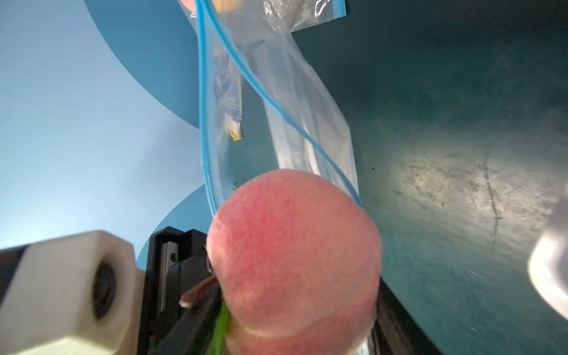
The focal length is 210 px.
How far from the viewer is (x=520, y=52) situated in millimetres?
113

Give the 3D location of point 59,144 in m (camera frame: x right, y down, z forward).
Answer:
(-0.513, -0.071, 0.486)

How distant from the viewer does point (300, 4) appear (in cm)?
21.7

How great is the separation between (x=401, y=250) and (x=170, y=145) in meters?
0.607

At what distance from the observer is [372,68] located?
183mm

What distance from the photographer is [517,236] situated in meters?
0.146

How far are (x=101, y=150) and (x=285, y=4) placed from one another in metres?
0.557

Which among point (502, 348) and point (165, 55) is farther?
point (165, 55)

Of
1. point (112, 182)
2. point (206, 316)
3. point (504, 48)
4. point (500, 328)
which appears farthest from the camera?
point (112, 182)

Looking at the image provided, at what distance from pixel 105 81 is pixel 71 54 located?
0.067 metres

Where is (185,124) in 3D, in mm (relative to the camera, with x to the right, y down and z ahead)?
(-281, -142, 601)

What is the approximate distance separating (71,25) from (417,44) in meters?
0.637

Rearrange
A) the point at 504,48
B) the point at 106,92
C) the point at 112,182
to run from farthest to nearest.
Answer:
the point at 112,182 > the point at 106,92 > the point at 504,48

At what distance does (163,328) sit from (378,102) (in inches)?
8.73

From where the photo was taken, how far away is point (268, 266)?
7.1 cm

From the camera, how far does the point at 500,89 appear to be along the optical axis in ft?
0.409

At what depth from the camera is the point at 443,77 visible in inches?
5.72

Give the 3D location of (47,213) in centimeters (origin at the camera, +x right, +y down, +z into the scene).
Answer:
(-57.5, 8.1, 52.7)

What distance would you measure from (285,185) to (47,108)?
64.6 centimetres

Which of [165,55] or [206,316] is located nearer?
[206,316]

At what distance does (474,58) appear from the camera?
0.129m

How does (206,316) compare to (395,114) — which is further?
(395,114)

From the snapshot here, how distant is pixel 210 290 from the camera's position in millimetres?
80
